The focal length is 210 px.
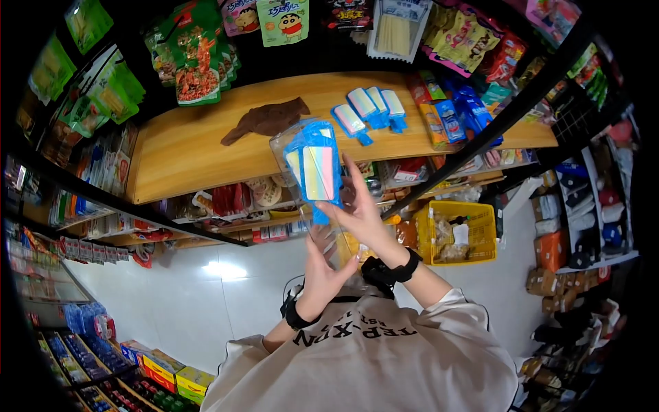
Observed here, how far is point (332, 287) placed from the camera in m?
0.310

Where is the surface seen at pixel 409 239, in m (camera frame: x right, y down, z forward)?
(0.549, 0.243, 1.286)

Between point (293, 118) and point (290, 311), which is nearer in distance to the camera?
point (290, 311)

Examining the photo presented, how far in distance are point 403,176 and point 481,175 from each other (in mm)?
708

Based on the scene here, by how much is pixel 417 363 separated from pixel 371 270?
187 millimetres

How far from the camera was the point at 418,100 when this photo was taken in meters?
0.474

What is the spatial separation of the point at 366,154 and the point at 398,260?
246 mm

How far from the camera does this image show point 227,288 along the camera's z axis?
1179 millimetres

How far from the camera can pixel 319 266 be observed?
0.316 meters

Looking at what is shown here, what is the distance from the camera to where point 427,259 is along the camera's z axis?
1134 millimetres

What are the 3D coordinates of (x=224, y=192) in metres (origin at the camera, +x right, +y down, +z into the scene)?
(-0.272, -0.028, 0.527)

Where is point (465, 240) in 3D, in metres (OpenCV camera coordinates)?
(1.075, 0.289, 1.342)

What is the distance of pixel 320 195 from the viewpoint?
29.5cm

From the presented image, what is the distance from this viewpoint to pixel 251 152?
0.436 meters

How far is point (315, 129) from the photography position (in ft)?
1.082

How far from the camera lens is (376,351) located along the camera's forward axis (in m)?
0.209

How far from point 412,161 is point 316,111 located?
0.995ft

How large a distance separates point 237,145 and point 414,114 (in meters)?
0.448

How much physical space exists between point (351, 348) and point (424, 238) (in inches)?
44.48
